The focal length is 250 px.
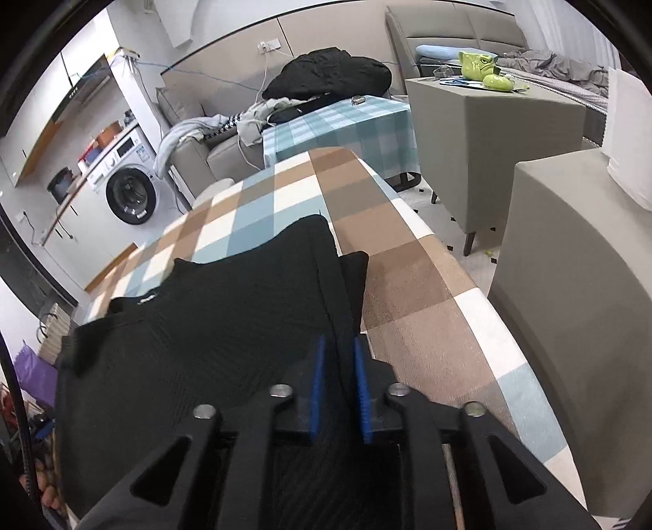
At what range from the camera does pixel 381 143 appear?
892mm

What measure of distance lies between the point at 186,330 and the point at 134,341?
11.1cm

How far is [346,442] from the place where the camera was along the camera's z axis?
111 millimetres

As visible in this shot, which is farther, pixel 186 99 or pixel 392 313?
pixel 186 99

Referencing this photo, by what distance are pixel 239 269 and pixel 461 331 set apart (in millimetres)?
212

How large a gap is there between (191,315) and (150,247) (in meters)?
0.348

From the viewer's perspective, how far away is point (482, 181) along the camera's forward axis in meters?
0.529

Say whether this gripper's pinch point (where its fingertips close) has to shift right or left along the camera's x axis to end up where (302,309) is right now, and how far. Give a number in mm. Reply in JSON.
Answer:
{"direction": "left", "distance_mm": 25}

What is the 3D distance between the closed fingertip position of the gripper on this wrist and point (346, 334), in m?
0.025

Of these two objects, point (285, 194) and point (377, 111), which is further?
point (377, 111)

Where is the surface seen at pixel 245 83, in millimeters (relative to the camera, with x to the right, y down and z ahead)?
(-748, -1643, 1480)

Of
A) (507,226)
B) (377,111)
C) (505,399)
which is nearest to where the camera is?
(505,399)

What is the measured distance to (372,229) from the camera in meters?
0.247

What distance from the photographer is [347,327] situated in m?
0.156

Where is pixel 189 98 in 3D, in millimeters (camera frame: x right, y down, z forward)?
(-1148, -1438, 1304)

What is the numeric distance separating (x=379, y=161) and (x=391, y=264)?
897 mm

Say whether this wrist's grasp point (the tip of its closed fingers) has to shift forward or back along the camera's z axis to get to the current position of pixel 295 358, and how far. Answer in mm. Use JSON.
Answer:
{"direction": "forward", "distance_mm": 32}

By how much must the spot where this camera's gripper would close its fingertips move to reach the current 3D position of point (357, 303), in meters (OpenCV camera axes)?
(0.015, -0.020, 0.059)

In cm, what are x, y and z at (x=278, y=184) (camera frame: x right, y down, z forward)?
(-9.5, -15.9, 38.2)

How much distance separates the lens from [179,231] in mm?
411

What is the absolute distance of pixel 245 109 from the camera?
5.151 feet

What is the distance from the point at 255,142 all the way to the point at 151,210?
1024 mm

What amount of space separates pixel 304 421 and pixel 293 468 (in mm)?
67

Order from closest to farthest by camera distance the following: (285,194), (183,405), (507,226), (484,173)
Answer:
1. (183,405)
2. (507,226)
3. (285,194)
4. (484,173)

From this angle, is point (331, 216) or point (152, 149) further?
point (152, 149)

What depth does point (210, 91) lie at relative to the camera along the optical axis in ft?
4.834

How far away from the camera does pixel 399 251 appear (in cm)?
21.8
